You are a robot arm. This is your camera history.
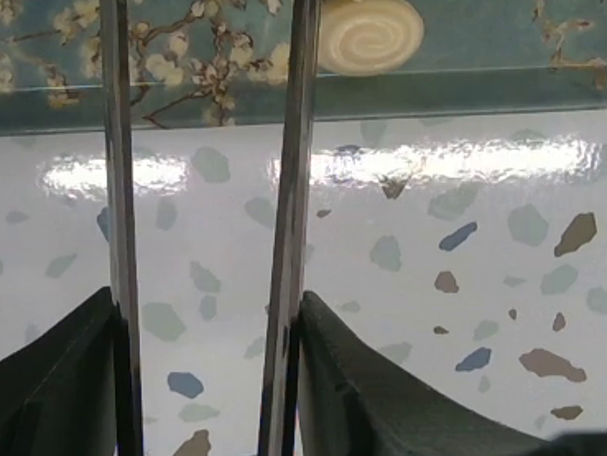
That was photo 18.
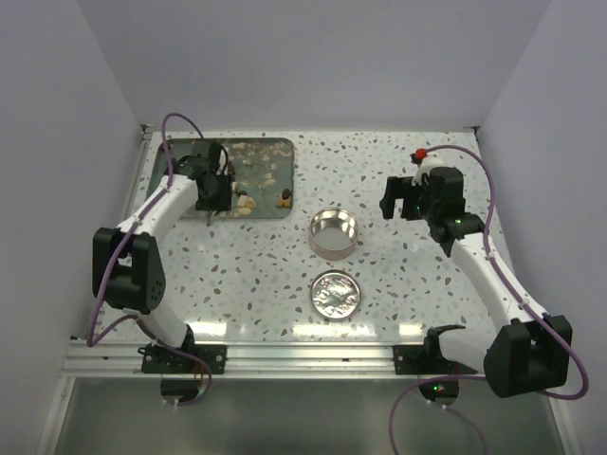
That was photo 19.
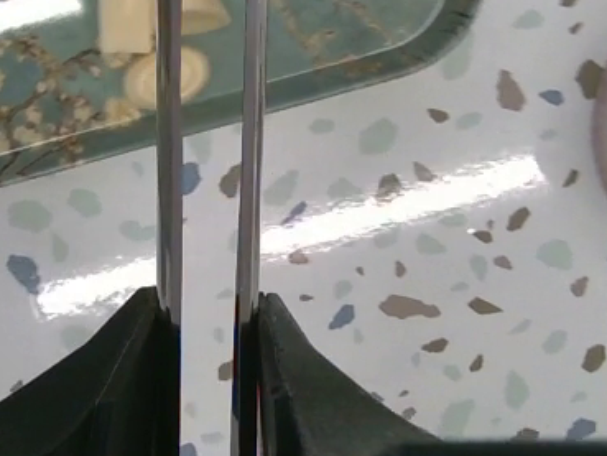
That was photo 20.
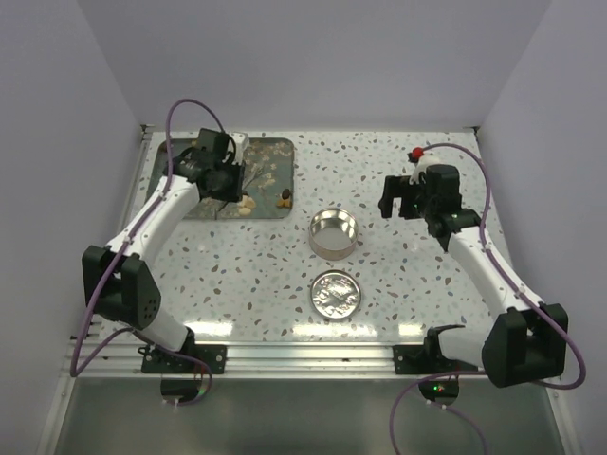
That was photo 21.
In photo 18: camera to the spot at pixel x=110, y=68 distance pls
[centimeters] 21
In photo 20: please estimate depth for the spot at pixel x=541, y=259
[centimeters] 33
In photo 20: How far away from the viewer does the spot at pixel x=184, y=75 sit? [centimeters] 27
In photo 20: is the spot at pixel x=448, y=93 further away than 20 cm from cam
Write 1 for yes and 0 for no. 1
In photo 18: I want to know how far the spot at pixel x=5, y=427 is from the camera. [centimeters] 7
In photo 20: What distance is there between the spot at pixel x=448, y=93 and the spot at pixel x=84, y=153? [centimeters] 17
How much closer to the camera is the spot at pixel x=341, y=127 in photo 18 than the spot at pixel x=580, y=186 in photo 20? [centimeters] 10
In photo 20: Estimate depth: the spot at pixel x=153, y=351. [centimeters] 12
